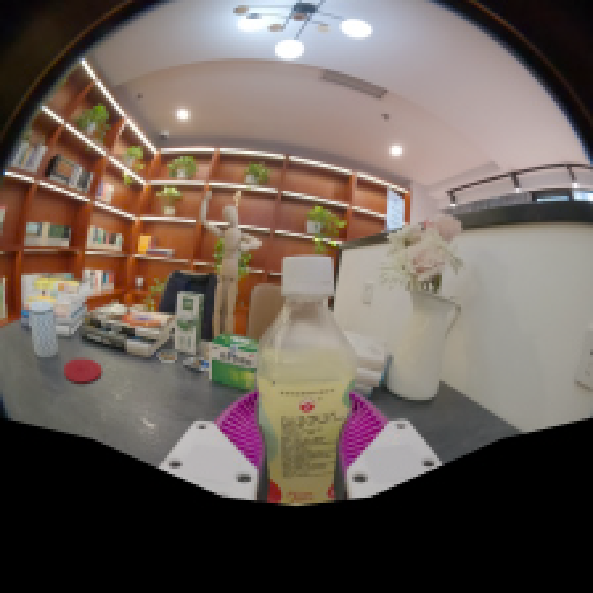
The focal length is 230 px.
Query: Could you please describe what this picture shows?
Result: A fisheye view from a gripper shows a white-capped bottle of pale yellow liquid held over a dark table with books, boxes, a wooden mannequin and a vase of flowers, with lit wooden bookshelves behind.
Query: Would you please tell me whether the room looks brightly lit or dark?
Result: Brightly lit
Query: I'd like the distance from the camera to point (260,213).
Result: Approximately 2.40 m
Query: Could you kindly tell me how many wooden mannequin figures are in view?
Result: Just one
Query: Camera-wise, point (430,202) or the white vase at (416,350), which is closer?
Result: The white vase at (416,350)
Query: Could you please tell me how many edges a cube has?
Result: Twelve edges
